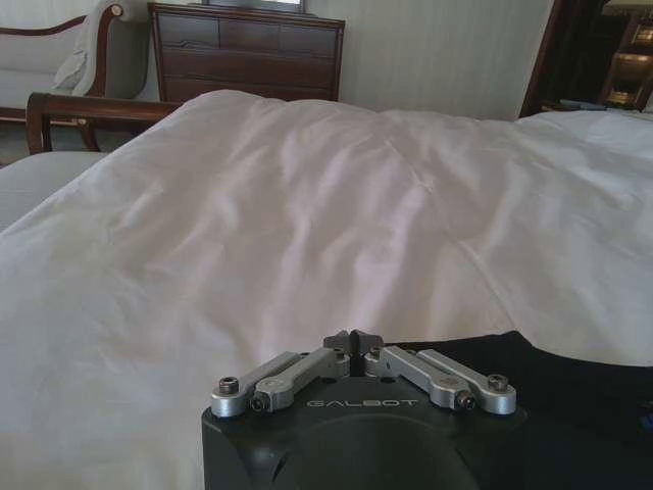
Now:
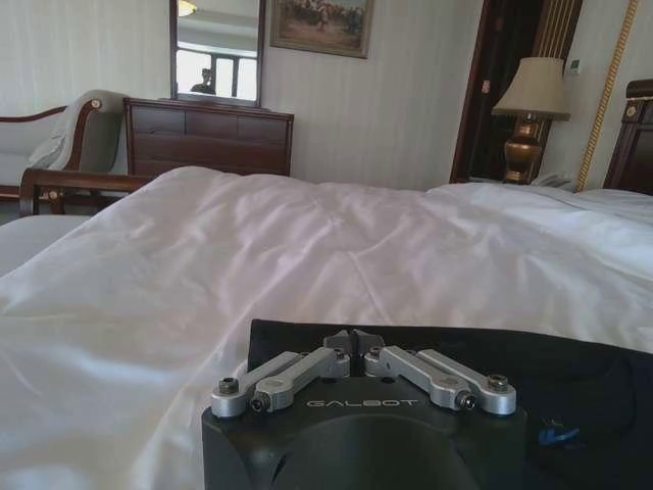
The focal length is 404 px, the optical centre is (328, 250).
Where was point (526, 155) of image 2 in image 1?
[644, 70]
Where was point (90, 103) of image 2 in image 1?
[110, 10]
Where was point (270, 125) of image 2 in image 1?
[317, 34]
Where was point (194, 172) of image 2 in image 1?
[226, 98]
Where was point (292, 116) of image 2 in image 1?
[342, 23]
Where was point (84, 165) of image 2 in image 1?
[111, 86]
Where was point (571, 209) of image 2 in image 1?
out of view
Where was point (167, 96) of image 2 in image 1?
[199, 0]
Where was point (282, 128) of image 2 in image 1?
[330, 38]
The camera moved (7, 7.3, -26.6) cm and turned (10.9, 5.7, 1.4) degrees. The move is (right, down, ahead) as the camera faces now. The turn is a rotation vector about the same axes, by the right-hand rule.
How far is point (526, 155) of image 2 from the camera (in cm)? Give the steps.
Match in image 1: (644, 70)
Lens distortion: small
Corrected for the turn = (644, 70) rotated by (-10.9, -5.7, -1.4) degrees = (564, 158)
Parallax in x = 564 − 526 = 38 px
Pixels from centre = 564 − 328 = 236 px
Depth = (focal length × move right − pixels from centre × move ahead) / parallax = (404 × 7 − 236 × (-26.6)) / 38 = (2828 − (-6277.6)) / 38 = 9105.6 / 38 = 239.6 cm
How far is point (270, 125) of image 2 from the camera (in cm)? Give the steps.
Match in image 1: (317, 34)
Lens distortion: small
Corrected for the turn = (317, 34) rotated by (-10.9, -5.7, -1.4) degrees = (275, 124)
Parallax in x = 275 − 270 = 5 px, too small to triangulate
Depth ≈ 291.9 cm
